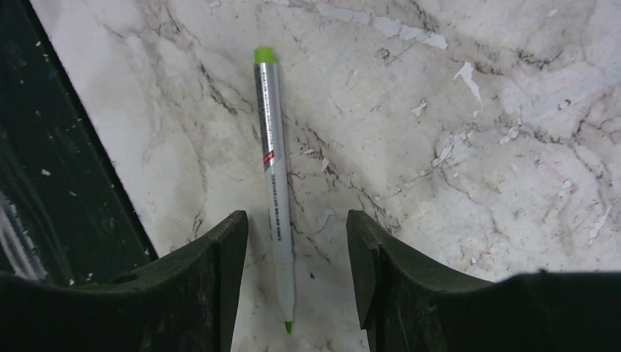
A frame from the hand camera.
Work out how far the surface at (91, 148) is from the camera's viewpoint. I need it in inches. ~6.5 inches
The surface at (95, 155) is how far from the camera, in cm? ~16.4 centimetres
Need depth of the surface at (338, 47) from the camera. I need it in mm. ~149 millimetres
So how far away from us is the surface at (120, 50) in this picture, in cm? ~16.0 centimetres
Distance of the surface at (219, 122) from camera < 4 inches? no
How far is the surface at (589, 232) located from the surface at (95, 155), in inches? ~9.5 inches
